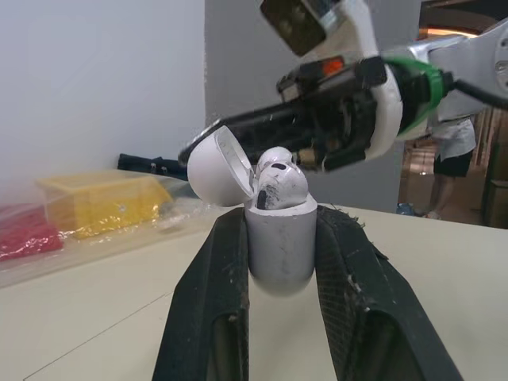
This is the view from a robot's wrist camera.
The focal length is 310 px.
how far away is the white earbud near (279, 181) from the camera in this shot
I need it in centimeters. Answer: 8.4 cm
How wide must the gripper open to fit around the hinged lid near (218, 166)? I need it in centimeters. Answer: 1.9 cm
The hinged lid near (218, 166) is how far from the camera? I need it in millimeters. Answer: 86 mm
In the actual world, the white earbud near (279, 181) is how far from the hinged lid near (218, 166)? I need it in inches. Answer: 0.7 in
